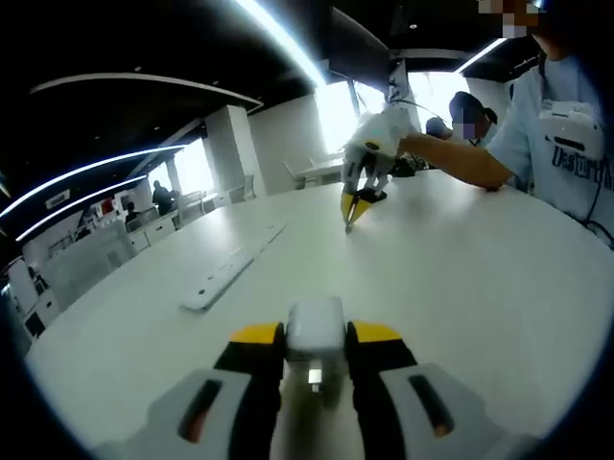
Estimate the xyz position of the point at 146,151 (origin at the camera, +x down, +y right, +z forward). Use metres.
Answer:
(-1.975, -4.208, 3.587)

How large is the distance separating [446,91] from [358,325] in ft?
18.957

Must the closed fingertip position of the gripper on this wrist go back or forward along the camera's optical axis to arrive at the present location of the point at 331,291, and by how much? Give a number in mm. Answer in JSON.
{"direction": "forward", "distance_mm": 64}

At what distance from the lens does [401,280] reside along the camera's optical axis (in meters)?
0.175

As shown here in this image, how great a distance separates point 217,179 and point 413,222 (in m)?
4.809

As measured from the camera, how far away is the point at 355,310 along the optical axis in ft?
0.517

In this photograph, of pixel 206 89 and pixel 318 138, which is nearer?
pixel 206 89

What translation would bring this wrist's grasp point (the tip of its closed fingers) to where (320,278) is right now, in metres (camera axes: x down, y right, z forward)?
(0.003, 0.013, 0.090)

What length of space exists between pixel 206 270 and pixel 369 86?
3.559 ft

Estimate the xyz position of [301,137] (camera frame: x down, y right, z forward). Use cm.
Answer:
(-224.8, -23.6, 460.2)

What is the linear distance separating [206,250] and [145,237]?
196.9 cm

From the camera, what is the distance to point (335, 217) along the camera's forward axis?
409mm

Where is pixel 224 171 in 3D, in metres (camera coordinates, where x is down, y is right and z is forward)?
(-1.328, -1.989, 4.181)

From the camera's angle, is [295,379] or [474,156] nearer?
[295,379]

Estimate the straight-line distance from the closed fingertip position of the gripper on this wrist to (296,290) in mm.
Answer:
81

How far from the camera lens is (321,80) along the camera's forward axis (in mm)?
3734

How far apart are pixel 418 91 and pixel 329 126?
2513mm

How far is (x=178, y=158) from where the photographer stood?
478.8 centimetres

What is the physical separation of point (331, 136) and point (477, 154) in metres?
4.675

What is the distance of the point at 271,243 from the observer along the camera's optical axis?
0.348 metres

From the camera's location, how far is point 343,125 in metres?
4.349

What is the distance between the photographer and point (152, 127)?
2.887m

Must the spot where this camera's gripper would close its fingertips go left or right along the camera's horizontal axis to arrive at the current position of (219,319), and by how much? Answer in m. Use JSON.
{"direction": "left", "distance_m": 0.092}

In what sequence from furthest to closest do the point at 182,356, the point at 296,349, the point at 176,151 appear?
the point at 176,151 → the point at 182,356 → the point at 296,349

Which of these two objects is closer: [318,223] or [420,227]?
[420,227]

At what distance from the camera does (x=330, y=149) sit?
460.9cm

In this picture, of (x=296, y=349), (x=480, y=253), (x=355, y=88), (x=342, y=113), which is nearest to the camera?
(x=296, y=349)
